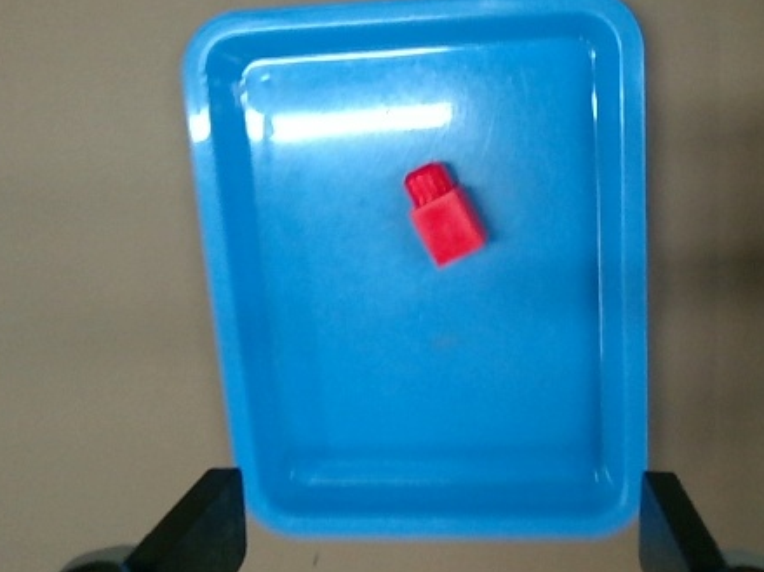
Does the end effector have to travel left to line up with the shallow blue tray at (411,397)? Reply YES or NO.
YES
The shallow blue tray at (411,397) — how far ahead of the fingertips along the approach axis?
roughly 28.1 centimeters
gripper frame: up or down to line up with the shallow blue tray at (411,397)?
down
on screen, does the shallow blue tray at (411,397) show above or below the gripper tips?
above
